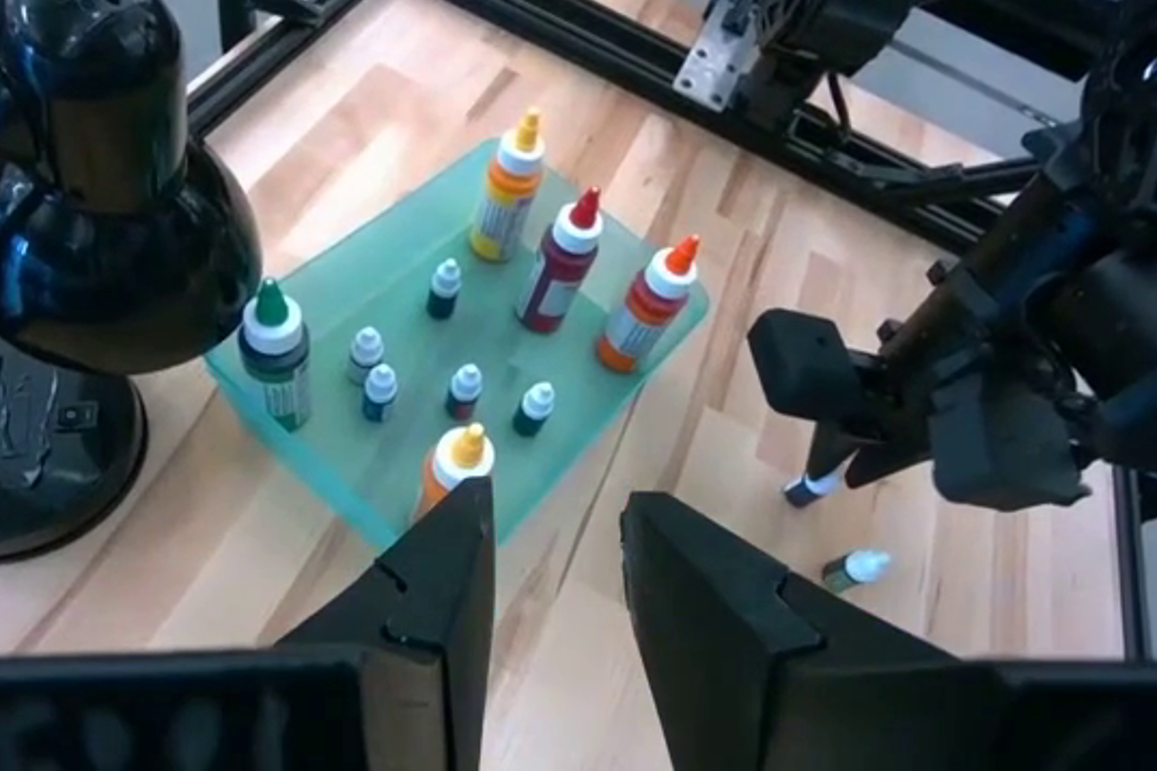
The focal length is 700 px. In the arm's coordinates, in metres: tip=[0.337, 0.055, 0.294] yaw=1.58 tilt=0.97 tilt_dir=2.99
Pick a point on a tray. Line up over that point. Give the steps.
Tray: pixel (373, 457)
Going straight down, the gripper lands at: (388, 751)
Gap right in the picture ≈ -0.026 m
Gap up in the picture ≈ 0.153 m
Picture right, in the arm's axes = (cos(yaw), sin(yaw)) = (cos(1.58), sin(1.58)) = (-0.009, 1.000)
Picture up, in the arm's axes = (-sin(yaw), cos(yaw)) = (-1.000, -0.009)
Move = gap right × picture right + gap up × picture up = -0.026 × (-0.009, 1.000) + 0.153 × (-1.000, -0.009) = (-0.153, -0.027) m
Target = tip + move = (0.337, 0.055) + (-0.153, -0.027) = (0.184, 0.028) m
Distance to move = √((-0.153)² + (-0.027)²) = 0.155 m
Lined up already (within 0.02 m)? 0.155 ≥ 0.02, so no
